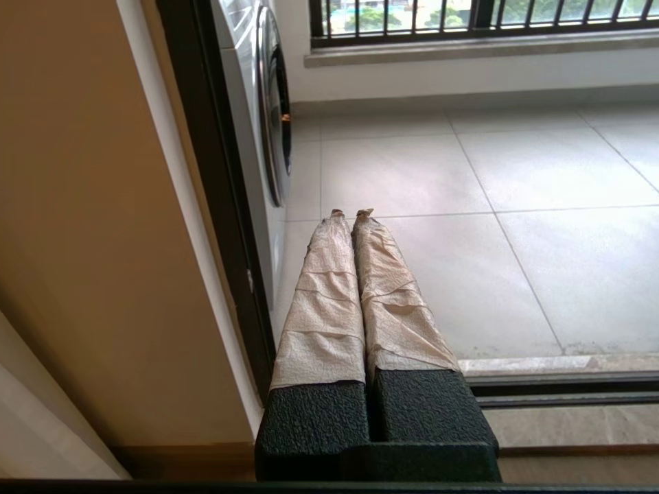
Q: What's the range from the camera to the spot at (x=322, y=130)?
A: about 217.5 centimetres
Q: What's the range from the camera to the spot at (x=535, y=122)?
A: about 213.1 centimetres
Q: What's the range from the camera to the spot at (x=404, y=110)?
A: about 229.5 centimetres
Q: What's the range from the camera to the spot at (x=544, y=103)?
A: about 228.7 centimetres
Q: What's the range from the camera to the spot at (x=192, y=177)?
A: about 56.1 centimetres
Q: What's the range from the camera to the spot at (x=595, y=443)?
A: about 94.0 centimetres
